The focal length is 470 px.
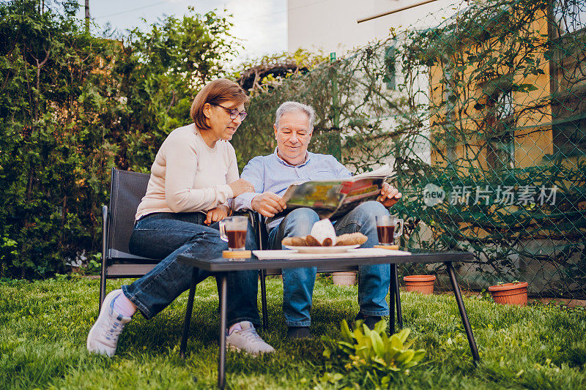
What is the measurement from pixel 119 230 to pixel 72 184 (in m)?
2.47

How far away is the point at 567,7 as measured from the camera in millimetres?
3047

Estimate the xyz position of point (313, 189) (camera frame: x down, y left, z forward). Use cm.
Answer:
(-2, -8, 184)

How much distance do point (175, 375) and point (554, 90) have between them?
9.62 feet

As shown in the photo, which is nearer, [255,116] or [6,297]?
[6,297]

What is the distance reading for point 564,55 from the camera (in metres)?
3.06

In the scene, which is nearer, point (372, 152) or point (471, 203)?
point (471, 203)

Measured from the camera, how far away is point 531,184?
3170 millimetres

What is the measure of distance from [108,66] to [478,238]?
392 centimetres

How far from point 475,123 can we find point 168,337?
8.60 feet

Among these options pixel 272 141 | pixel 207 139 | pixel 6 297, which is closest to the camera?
pixel 207 139

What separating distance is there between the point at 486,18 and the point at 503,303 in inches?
78.7

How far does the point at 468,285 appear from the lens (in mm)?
3592

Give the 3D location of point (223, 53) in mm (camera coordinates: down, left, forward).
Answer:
(-1663, 819, 5523)

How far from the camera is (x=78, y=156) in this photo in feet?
14.9

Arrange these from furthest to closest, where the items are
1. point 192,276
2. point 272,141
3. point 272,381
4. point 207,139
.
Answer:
point 272,141, point 207,139, point 192,276, point 272,381

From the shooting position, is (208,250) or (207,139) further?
(207,139)

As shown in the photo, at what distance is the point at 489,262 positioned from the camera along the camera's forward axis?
11.2ft

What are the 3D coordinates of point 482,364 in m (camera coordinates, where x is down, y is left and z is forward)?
(0.59, -0.65, 1.63)

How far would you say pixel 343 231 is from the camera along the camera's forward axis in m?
2.22

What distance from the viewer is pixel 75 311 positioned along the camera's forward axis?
2.84m

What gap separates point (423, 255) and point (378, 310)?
2.34 ft

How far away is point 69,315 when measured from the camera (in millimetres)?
2689
